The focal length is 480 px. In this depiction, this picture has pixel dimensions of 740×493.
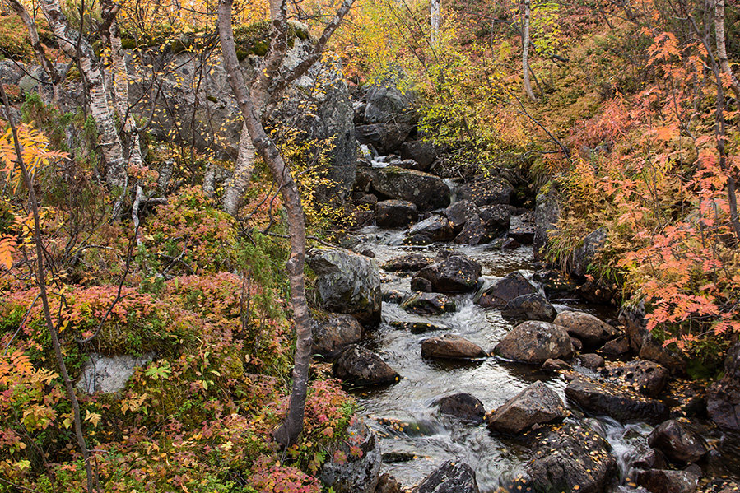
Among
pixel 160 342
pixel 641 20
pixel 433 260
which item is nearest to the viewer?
pixel 160 342

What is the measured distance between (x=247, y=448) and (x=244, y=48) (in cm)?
977

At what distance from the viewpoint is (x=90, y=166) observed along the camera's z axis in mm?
6624

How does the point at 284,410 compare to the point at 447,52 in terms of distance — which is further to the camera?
the point at 447,52

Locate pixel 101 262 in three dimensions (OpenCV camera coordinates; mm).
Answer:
(-3161, 192, 5696)

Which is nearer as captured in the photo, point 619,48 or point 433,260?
point 433,260

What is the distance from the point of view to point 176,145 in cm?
1016

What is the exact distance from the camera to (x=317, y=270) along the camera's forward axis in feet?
30.7

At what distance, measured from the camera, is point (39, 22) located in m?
11.1

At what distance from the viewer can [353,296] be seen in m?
9.34

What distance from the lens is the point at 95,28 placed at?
986 centimetres

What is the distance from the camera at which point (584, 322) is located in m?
8.81

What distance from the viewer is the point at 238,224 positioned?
24.9ft

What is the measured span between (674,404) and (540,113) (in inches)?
457

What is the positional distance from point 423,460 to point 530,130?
40.7 feet

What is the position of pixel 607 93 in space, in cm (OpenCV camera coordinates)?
(733, -473, 1450)

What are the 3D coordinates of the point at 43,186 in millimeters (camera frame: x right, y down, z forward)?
(-4139, -765, 6127)

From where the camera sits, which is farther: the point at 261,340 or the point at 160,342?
the point at 261,340

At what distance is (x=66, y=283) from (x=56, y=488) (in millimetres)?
2431

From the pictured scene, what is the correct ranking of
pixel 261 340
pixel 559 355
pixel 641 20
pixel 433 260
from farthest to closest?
1. pixel 641 20
2. pixel 433 260
3. pixel 559 355
4. pixel 261 340

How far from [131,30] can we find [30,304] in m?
8.34

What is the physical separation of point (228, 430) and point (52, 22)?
234 inches

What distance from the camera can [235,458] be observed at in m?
4.19
